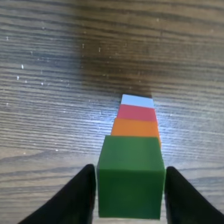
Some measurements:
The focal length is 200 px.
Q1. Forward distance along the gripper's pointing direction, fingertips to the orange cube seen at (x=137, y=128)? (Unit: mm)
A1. 25 mm more.

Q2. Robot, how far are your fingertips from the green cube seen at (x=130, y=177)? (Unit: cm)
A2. approx 1.9 cm

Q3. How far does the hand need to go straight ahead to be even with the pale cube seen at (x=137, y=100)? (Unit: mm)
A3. About 77 mm, forward only.

